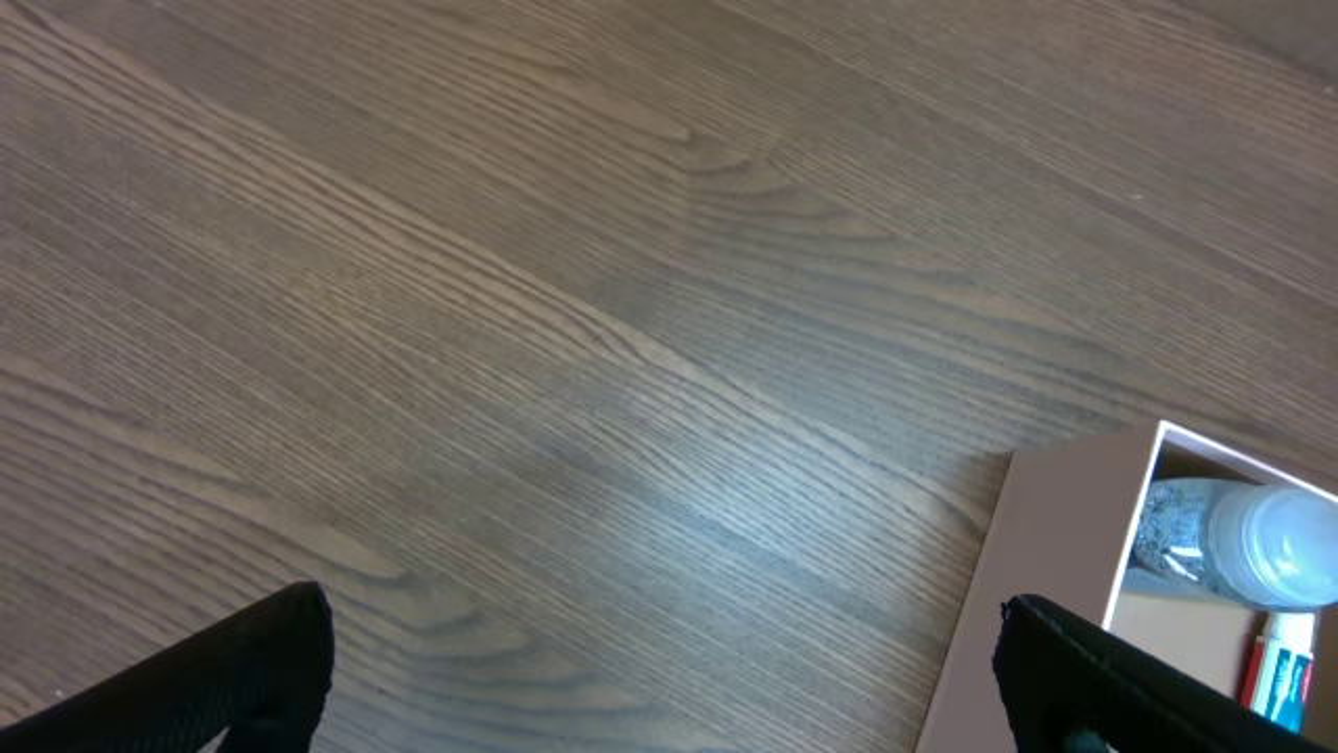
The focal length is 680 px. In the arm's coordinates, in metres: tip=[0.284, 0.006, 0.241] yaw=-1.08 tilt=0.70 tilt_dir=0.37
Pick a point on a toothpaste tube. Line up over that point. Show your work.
Toothpaste tube: pixel (1276, 691)
Where the gripper would land: (615, 565)
Offset right in the image ≈ 0.325 m
Offset up in the image ≈ -0.057 m
Image right, in the arm's axes = (cos(yaw), sin(yaw)) = (cos(-1.08), sin(-1.08)) = (0.471, -0.882)
Image up, in the arm's axes = (-sin(yaw), cos(yaw)) = (0.882, 0.471)
Move = offset right × image right + offset up × image up = 0.325 × (0.471, -0.882) + (-0.057) × (0.882, 0.471) = (0.103, -0.313) m
New position = tip + move = (0.284, 0.006) + (0.103, -0.313) = (0.387, -0.307) m
Distance to move = √(0.103² + (-0.313)²) = 0.330 m
Lined up to begin with (within 0.02 m)? 0.330 ≥ 0.02, so no
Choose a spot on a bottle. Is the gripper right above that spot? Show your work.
Bottle: pixel (1238, 540)
Where the gripper would land: (615, 565)
Offset right in the image ≈ 0.218 m
Offset up in the image ≈ 0.014 m
Image right, in the arm's axes = (cos(yaw), sin(yaw)) = (cos(-1.08), sin(-1.08)) = (0.471, -0.882)
Image up, in the arm's axes = (-sin(yaw), cos(yaw)) = (0.882, 0.471)
Move = offset right × image right + offset up × image up = 0.218 × (0.471, -0.882) + 0.014 × (0.882, 0.471) = (0.115, -0.186) m
New position = tip + move = (0.284, 0.006) + (0.115, -0.186) = (0.399, -0.180) m
Distance to move = √(0.115² + (-0.186)²) = 0.219 m
Lined up (within 0.02 m)? 0.219 ≥ 0.02, so no
